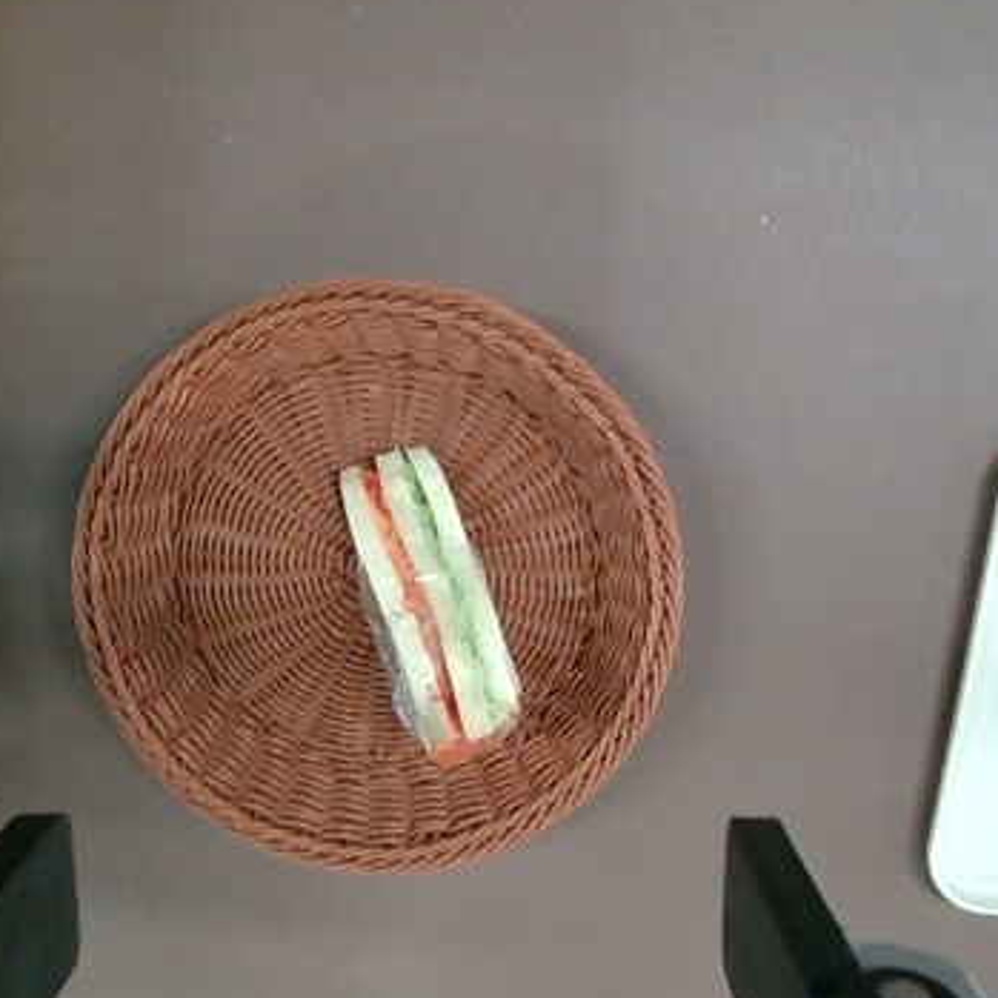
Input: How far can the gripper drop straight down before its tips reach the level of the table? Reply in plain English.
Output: To bring its tips level with the table, the hand must descend 412 millimeters.
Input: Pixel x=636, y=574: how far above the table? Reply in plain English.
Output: Pixel x=636, y=574 is 46 millimeters above the table.
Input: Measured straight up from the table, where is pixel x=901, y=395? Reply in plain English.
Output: Relative to the table, the height of pixel x=901, y=395 is 0 millimeters.
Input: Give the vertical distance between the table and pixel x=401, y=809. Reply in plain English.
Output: Measured up from the table, pixel x=401, y=809 is at 36 millimeters.
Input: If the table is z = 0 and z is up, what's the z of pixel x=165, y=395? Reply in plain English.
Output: Relative to the table, the height of pixel x=165, y=395 is 52 millimeters.
